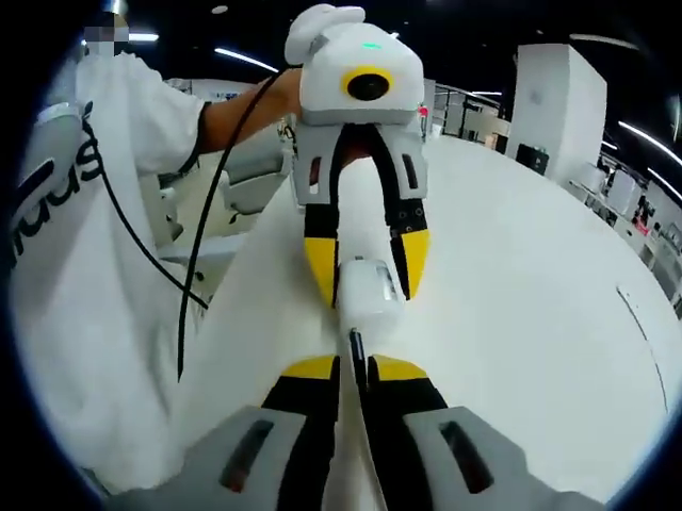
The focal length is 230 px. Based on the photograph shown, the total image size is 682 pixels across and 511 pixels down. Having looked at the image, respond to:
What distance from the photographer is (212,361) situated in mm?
122

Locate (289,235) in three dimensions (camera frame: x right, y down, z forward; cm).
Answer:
(-7.3, -2.8, 24.6)

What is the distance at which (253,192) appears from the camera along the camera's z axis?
119.8cm

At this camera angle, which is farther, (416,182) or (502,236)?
(502,236)

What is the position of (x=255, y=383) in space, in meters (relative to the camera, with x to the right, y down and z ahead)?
(-0.061, 0.077, 0.115)

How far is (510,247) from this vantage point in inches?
9.83

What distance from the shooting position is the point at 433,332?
15.2 cm

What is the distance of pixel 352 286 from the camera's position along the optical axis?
141mm

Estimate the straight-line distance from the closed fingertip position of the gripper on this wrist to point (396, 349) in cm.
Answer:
2.3

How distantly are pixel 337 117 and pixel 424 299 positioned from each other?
152mm

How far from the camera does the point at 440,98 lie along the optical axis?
210.76 inches

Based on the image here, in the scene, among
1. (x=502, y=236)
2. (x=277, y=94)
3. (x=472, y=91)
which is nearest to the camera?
(x=277, y=94)

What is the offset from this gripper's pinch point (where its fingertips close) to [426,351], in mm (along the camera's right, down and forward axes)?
(38, 7, 12)

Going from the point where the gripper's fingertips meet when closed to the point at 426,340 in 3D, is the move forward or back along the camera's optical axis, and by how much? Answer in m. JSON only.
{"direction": "forward", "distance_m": 0.019}

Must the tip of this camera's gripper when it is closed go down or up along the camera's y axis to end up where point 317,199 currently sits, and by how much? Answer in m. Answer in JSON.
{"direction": "up", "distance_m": 0.095}

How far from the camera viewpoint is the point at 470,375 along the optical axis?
12.2 cm

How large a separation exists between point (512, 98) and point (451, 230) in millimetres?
3780

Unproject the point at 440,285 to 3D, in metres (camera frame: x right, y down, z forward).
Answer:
(0.078, 0.023, 0.191)

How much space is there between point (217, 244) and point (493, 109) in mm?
7102

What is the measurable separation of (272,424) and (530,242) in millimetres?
371

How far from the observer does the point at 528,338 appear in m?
0.140

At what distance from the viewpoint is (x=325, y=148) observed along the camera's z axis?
13.7 cm

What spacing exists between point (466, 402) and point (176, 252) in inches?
19.41

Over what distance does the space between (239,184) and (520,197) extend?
4.830 ft

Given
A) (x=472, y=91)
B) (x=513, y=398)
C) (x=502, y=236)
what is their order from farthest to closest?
(x=472, y=91)
(x=502, y=236)
(x=513, y=398)

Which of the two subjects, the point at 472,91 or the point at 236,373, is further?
the point at 472,91

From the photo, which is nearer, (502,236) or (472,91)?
(502,236)
